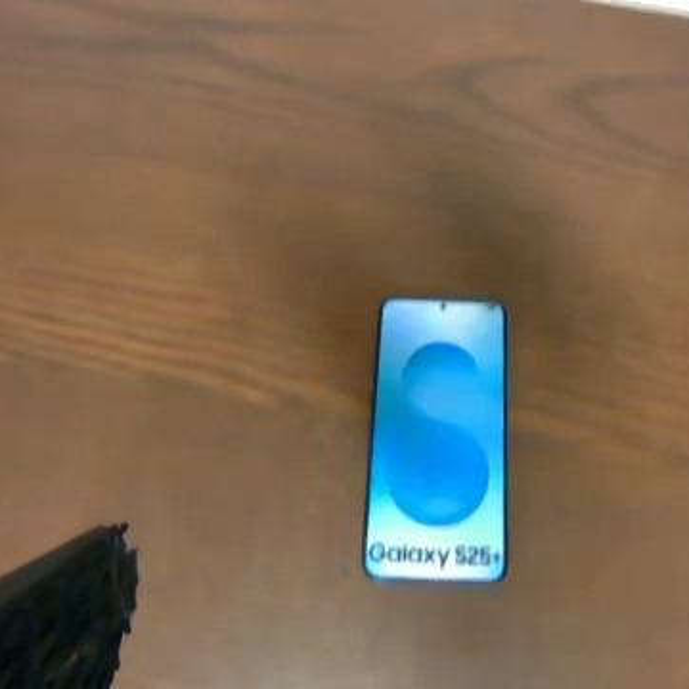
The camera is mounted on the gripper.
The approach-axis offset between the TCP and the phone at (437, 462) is 8.0 inches.
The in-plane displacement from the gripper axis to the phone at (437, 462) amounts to 0.1 inches to the right and 5.2 inches down.
